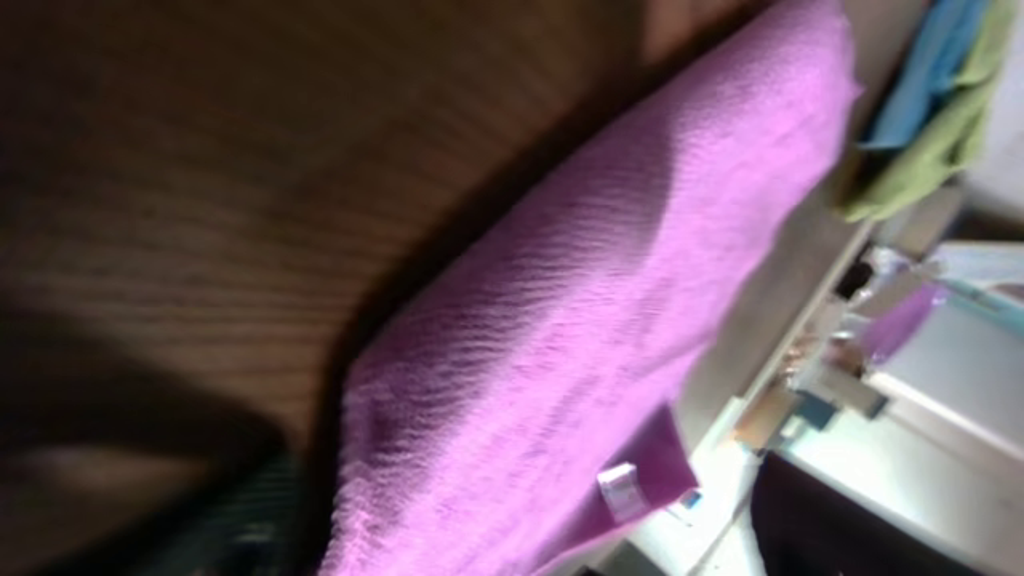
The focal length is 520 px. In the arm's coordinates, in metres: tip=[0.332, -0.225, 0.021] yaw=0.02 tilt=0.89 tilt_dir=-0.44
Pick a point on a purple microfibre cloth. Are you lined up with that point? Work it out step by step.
Purple microfibre cloth: pixel (701, 175)
Where the gripper would land, going straight down: (469, 435)
Gap right in the image ≈ 0.080 m
Gap up in the image ≈ 0.020 m
Image right, in the arm's axes = (cos(yaw), sin(yaw)) = (cos(0.02), sin(0.02)) = (1.000, 0.020)
Image up, in the arm's axes = (-sin(yaw), cos(yaw)) = (-0.020, 1.000)
Move = gap right · image right + gap up · image up = 0.080 · (1.000, 0.020) + 0.020 · (-0.020, 1.000) = (0.080, 0.022) m
Goal = tip + move = (0.332, -0.225) + (0.080, 0.022) = (0.412, -0.203) m
Length of the move = √(0.080² + 0.022²) = 0.083 m
Lined up (within 0.02 m)? 0.083 ≥ 0.02, so no
